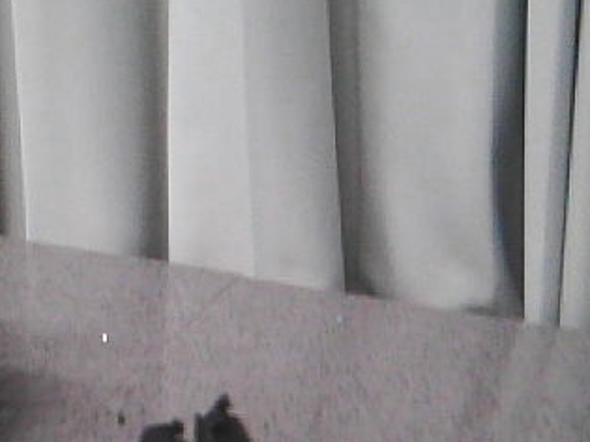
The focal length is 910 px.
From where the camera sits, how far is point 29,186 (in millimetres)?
682

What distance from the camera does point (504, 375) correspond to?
52.0 centimetres

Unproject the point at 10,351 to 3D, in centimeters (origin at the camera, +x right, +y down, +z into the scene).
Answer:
(-15.9, 7.3, 50.1)

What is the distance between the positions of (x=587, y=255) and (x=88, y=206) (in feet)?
1.140

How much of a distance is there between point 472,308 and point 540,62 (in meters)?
0.176

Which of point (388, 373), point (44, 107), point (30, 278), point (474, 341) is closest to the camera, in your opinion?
point (388, 373)

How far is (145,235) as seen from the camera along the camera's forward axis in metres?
0.686

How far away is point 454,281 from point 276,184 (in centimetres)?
14.3

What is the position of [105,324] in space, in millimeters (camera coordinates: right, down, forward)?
(-114, 63, 545)

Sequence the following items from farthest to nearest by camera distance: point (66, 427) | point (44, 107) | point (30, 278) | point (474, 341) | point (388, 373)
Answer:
point (44, 107) > point (30, 278) > point (474, 341) > point (388, 373) > point (66, 427)

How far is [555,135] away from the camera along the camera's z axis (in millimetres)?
586

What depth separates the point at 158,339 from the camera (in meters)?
0.530

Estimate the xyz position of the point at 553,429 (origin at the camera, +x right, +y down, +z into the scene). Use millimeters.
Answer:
(125, 102, 463)

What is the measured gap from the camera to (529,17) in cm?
57.9

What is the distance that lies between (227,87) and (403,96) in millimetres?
118

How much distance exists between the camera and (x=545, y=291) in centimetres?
61.2

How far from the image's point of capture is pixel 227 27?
608 millimetres

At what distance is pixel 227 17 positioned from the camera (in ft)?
1.986

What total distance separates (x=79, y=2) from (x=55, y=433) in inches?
13.40

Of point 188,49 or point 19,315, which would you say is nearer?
point 19,315

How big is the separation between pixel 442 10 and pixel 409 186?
0.388 feet

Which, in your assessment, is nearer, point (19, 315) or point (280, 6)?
point (19, 315)

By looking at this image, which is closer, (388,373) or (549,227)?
(388,373)
